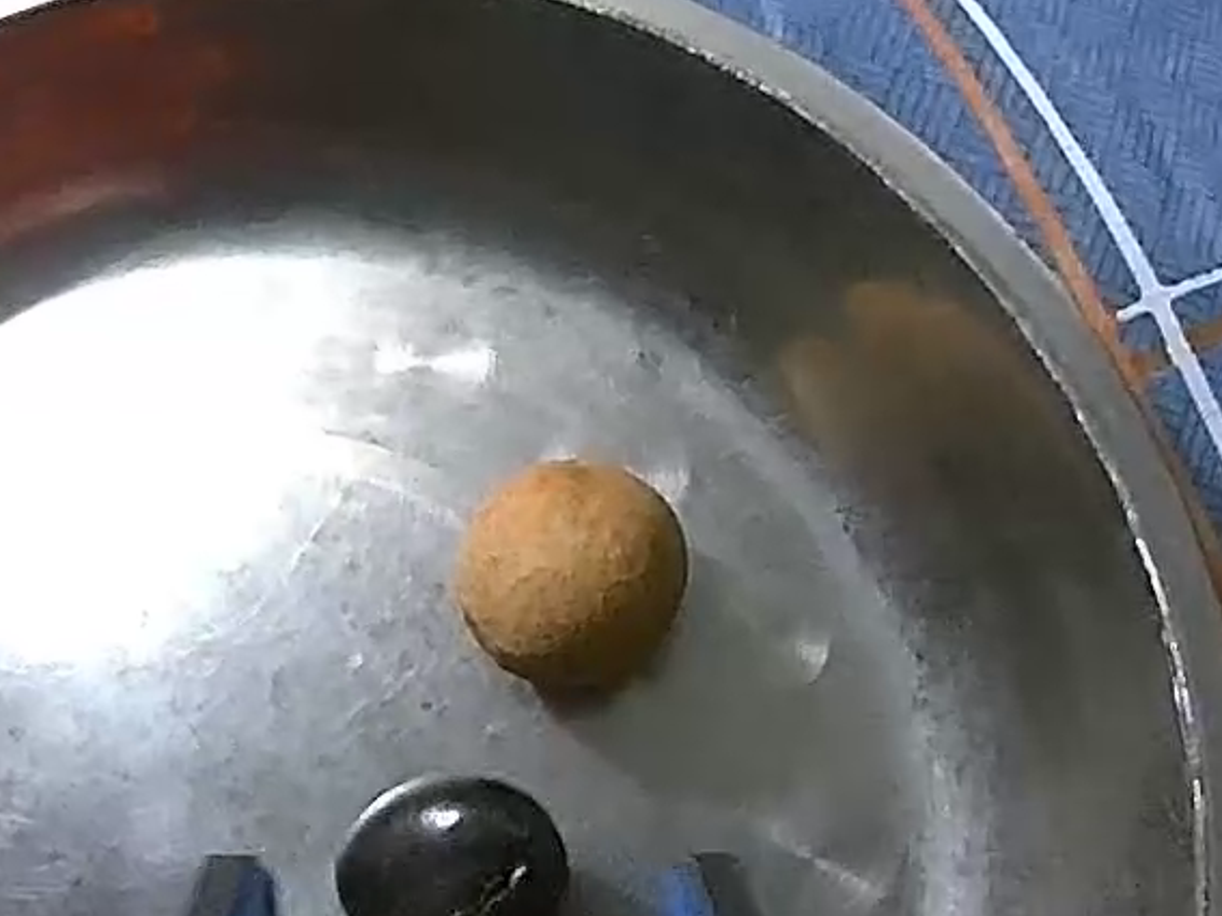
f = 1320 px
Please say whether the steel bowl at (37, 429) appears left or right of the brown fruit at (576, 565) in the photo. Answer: left
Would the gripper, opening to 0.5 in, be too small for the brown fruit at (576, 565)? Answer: yes
